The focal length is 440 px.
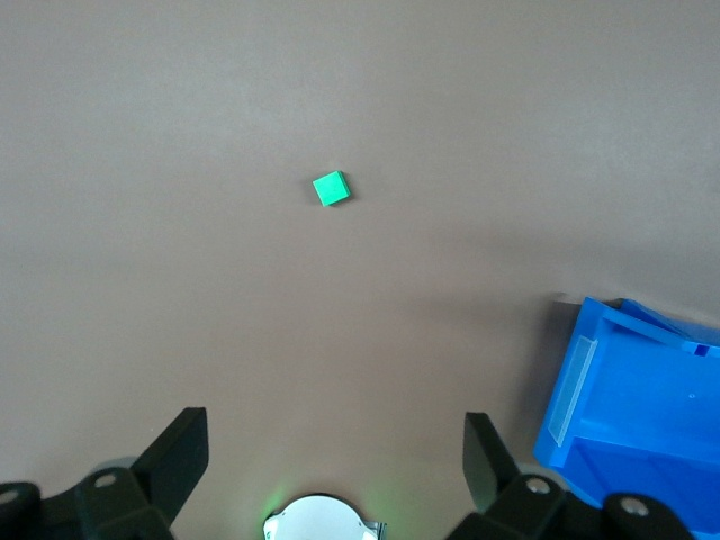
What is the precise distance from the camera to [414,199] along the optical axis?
57.6 cm

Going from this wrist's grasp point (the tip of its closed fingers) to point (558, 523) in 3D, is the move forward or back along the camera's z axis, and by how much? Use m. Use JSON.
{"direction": "back", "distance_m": 0.068}

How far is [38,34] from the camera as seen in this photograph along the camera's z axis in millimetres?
561

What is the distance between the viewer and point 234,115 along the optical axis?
0.567 m

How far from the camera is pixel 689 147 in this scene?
1.759 feet

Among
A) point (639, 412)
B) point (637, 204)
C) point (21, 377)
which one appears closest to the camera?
point (637, 204)

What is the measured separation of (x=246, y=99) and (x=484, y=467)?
21.73 inches

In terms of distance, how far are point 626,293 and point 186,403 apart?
0.659 metres

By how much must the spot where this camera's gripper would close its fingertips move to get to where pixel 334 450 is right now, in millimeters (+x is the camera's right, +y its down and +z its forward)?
(-34, 210, 510)

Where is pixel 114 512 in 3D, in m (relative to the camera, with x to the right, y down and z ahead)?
(-0.053, 0.050, 0.091)

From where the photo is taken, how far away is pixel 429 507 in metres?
0.687

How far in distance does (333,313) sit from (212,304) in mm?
178

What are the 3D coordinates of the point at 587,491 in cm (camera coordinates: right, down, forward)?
(28.1, 27.1, 54.1)

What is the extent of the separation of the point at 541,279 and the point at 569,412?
176 millimetres

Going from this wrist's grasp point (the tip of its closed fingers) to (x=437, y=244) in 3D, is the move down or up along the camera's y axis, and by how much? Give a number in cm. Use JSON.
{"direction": "up", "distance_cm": 10.3}

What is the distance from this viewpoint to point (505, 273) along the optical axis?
0.590 m

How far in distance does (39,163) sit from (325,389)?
51.4 centimetres

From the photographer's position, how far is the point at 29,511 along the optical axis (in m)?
0.096

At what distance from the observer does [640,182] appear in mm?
549

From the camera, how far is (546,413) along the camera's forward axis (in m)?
0.633

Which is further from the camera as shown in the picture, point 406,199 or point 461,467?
point 461,467

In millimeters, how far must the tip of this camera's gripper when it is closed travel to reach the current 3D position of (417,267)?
447

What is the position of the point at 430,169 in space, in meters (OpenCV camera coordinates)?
(0.087, -0.137, 0.565)

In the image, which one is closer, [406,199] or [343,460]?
[406,199]

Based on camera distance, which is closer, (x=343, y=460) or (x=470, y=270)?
(x=470, y=270)

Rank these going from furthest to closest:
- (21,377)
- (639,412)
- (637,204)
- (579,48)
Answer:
(21,377), (639,412), (637,204), (579,48)

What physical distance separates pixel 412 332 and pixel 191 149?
39.2cm
